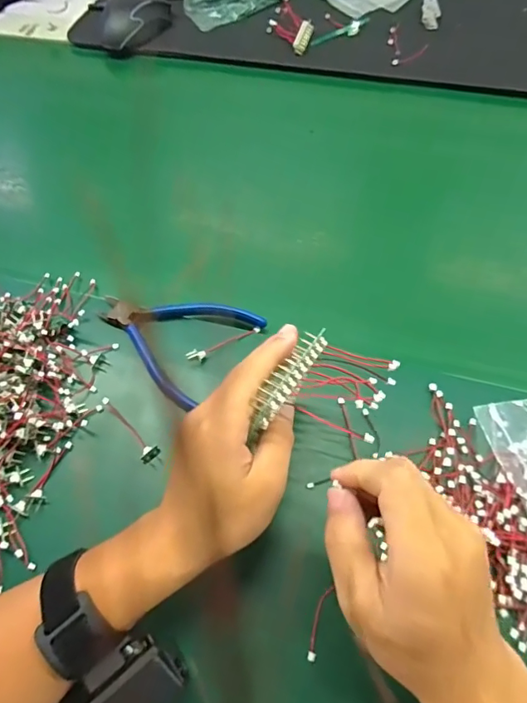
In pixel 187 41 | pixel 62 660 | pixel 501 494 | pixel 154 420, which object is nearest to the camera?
pixel 62 660

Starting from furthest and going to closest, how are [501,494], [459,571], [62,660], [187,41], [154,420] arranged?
[187,41] → [154,420] → [501,494] → [62,660] → [459,571]

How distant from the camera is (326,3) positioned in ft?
2.308

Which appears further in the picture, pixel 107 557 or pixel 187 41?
pixel 187 41

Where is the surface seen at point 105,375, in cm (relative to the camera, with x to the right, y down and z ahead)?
(-13.6, 2.1, 40.1)

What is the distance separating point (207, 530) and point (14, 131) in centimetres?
107.0

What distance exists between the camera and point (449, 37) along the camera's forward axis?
64.6cm

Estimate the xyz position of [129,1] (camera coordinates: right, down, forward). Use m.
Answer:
(-0.182, -0.463, 0.636)

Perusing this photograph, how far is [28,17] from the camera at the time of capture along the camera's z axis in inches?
27.97

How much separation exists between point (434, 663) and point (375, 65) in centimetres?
64.2

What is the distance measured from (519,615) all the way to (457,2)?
74.6 cm

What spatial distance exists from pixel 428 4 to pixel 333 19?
0.125 meters

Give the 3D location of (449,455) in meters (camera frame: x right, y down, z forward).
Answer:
(0.131, 0.076, 0.360)

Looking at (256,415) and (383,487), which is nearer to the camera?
(383,487)

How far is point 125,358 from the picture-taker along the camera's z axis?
40.8 cm

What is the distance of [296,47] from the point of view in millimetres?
627

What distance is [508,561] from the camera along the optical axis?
12.63 inches

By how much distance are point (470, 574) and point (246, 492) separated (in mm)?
114

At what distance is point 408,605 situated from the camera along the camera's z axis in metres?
0.218

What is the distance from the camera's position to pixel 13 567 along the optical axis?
1.056 feet

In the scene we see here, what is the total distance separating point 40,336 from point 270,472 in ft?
0.790

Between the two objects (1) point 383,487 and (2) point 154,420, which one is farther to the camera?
(2) point 154,420

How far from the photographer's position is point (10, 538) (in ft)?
1.090
